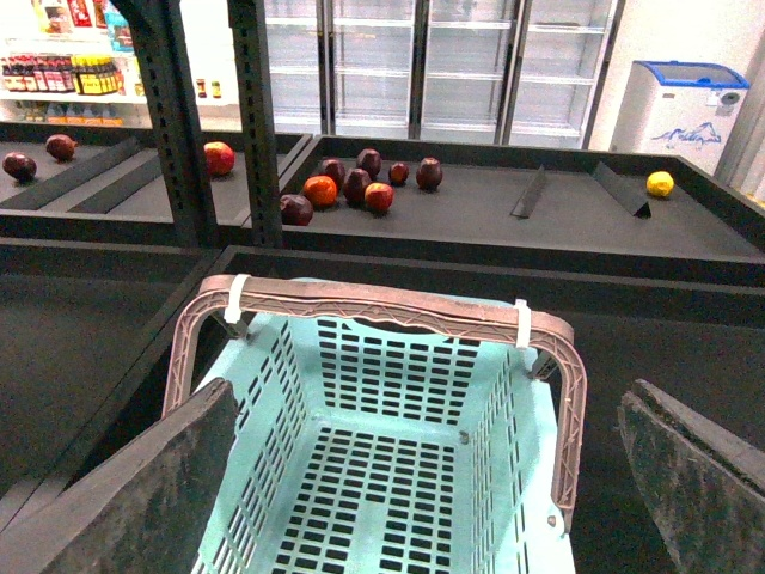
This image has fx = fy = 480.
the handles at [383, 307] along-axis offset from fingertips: 19.1 cm.
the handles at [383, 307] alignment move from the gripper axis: Left: 0.8 cm, down: 9.8 cm.
